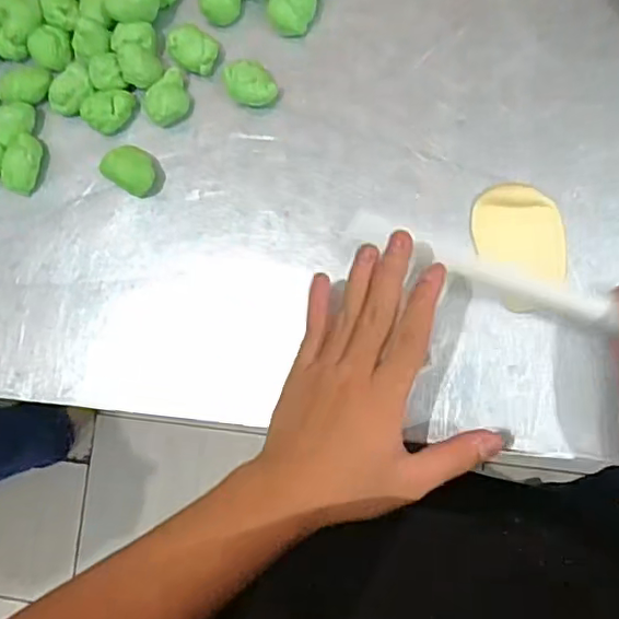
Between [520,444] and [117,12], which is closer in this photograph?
[520,444]

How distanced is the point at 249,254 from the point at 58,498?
1.139 meters

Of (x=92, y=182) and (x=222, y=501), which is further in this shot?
(x=92, y=182)

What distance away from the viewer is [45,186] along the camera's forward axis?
45.3cm

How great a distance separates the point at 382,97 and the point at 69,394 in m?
0.294

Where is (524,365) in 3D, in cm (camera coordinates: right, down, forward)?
(13.4, 3.5, 39.0)

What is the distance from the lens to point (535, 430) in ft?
1.261

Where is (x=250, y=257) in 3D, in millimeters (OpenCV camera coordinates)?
(-40, -35, 426)

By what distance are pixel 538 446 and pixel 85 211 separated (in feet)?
1.123

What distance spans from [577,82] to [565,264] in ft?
0.395

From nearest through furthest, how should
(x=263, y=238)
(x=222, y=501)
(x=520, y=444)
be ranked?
(x=222, y=501) → (x=520, y=444) → (x=263, y=238)

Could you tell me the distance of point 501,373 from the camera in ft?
1.283

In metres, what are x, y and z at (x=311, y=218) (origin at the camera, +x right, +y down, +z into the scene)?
(0.001, -0.061, 0.421)

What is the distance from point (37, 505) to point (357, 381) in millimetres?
1247

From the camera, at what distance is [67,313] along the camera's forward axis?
441 millimetres

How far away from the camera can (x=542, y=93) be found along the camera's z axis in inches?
16.11

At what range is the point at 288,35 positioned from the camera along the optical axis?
435 millimetres

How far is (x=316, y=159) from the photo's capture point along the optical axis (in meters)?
0.425

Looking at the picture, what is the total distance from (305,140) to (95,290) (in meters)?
0.180

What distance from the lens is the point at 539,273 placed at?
38.9 centimetres

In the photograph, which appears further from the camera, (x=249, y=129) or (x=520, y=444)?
(x=249, y=129)

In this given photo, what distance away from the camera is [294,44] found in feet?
1.434

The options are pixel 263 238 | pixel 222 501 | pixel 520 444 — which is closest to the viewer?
pixel 222 501
